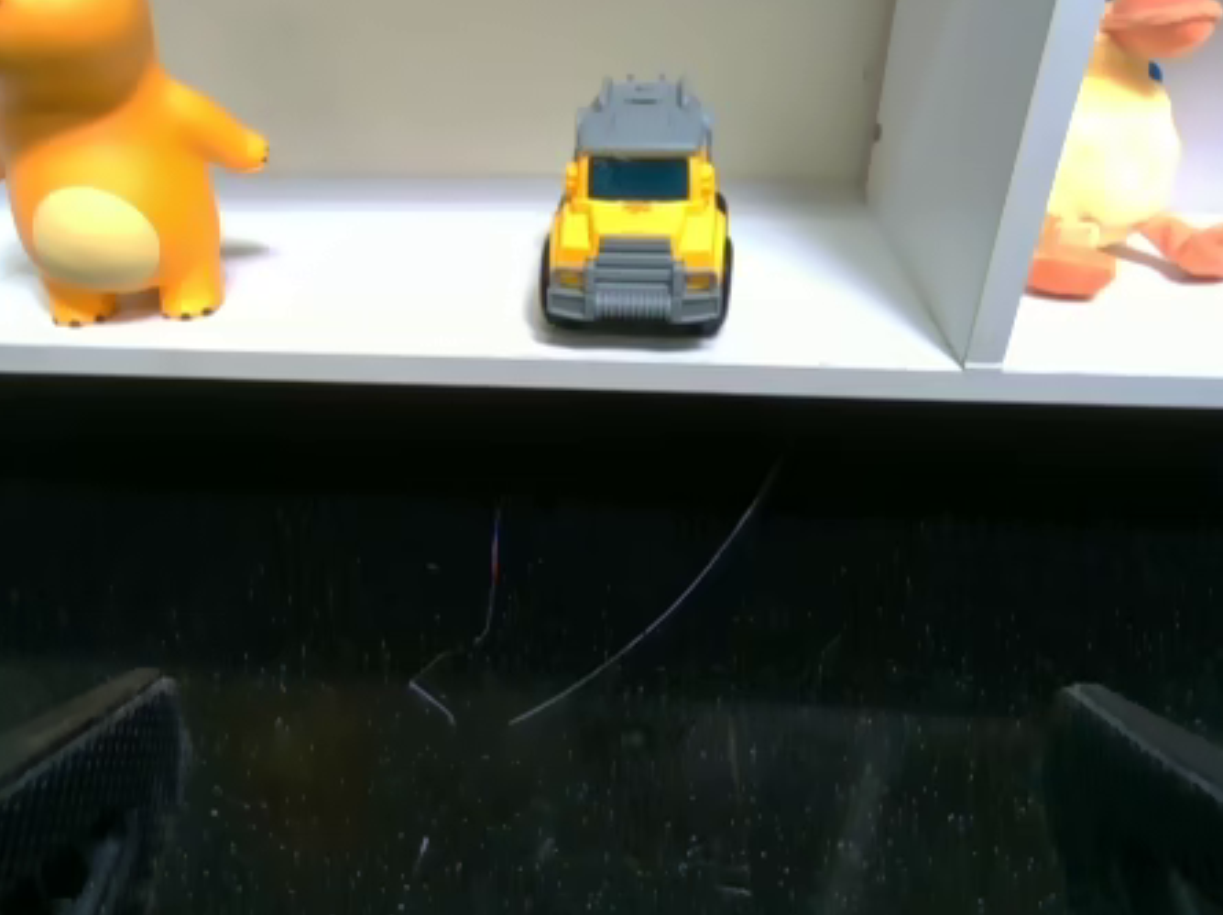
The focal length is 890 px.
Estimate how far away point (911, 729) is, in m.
0.284
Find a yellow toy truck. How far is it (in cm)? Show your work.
Location: (636, 256)
Endpoints: (633, 324), (648, 83)
Span in the image = √((648 - 633)² + (324 - 83)²) = 241 px
Real span ≈ 7.9 cm
Distance from the camera = focal length · real span / span in the image = 890 · 7.9 / 241 = 29.2 cm
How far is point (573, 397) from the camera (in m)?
0.456
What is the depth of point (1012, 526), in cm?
36.9
